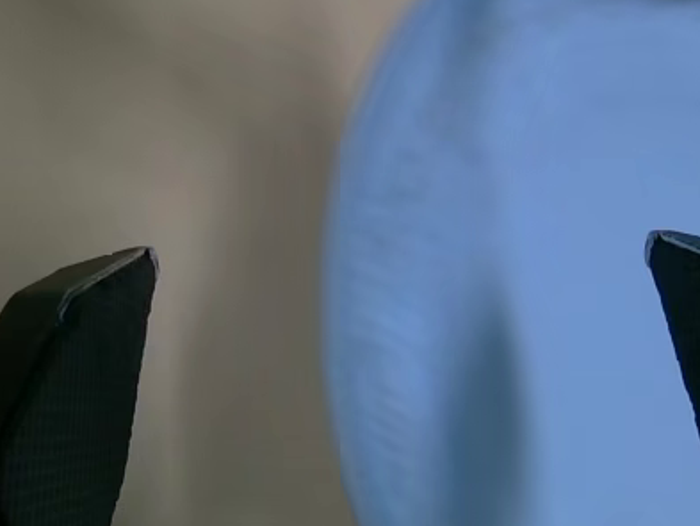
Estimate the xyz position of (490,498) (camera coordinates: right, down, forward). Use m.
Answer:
(0.024, 0.041, 0.125)

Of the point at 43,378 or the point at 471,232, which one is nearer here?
the point at 43,378

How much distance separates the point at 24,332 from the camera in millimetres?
69

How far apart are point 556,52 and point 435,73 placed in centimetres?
3.5

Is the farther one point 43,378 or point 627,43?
point 627,43

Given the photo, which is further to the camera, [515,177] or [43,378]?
[515,177]

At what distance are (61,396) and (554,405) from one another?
93mm

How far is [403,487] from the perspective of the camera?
0.11 m

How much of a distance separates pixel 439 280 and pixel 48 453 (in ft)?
0.26

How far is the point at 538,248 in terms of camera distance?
14.3 centimetres

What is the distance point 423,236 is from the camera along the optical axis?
0.420 feet

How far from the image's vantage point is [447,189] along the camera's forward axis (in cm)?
13.4

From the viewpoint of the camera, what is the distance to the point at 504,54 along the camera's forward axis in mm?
145

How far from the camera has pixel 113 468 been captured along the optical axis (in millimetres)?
83

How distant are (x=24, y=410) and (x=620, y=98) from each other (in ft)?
0.47

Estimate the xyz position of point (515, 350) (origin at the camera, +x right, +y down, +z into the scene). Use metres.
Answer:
(0.031, 0.016, 0.134)

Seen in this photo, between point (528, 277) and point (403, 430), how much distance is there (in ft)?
0.14

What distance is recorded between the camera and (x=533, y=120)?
150mm

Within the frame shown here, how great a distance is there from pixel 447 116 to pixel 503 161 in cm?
1.6

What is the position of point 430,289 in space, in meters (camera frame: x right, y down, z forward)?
(0.014, 0.005, 0.126)

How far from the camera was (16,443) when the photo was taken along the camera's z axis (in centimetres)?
6.0
